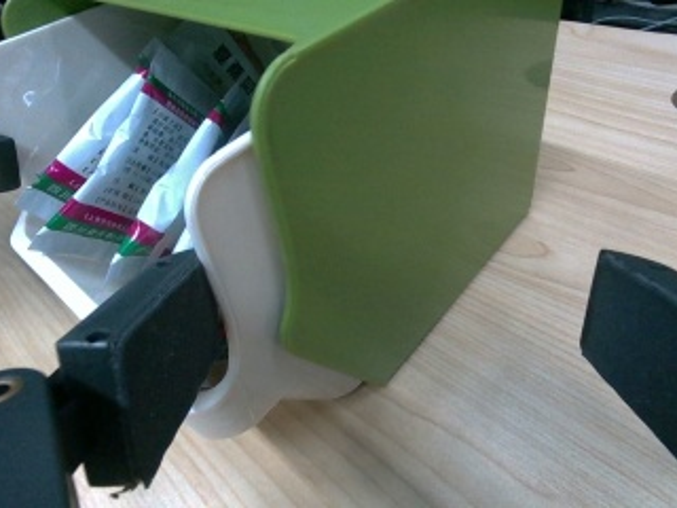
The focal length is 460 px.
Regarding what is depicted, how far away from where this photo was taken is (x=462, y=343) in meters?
0.181

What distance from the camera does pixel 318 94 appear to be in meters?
0.088

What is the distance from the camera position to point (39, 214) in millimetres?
162

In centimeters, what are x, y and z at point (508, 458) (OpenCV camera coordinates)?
(5.6, 6.7, 14.8)

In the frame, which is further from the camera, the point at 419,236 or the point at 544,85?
the point at 544,85

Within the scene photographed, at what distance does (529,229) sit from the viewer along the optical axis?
217 mm

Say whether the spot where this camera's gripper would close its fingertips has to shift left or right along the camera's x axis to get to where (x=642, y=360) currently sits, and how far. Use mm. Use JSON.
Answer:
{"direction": "right", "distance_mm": 40}

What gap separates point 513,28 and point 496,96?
0.020 m

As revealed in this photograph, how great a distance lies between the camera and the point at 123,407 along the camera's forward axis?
0.064 metres

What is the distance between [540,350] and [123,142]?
167 mm

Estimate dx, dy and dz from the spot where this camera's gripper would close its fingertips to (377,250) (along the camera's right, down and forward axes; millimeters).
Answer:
(-2, -7, 17)

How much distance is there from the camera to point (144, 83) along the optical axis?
0.515 feet

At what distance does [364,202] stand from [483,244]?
94 mm

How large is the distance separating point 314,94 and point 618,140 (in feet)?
0.767

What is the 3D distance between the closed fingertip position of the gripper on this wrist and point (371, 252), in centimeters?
1.6

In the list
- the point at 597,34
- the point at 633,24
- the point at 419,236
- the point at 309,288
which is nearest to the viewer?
the point at 309,288

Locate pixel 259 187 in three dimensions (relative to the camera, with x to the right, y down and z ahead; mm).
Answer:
(-14, -12, 85)

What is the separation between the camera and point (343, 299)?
125 millimetres

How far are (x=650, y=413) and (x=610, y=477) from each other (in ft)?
0.269

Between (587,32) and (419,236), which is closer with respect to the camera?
(419,236)

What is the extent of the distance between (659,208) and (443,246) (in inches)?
5.04

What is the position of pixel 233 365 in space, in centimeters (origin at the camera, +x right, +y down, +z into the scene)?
(-2.2, 2.4, 9.9)

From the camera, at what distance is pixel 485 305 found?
0.191 meters

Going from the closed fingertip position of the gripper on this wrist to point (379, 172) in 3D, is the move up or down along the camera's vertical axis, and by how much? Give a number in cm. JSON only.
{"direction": "up", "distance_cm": 2.7}

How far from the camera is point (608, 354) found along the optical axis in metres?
0.086

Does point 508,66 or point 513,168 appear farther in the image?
point 513,168

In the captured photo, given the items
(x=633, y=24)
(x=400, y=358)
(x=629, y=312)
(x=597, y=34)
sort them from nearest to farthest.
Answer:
(x=629, y=312)
(x=400, y=358)
(x=597, y=34)
(x=633, y=24)
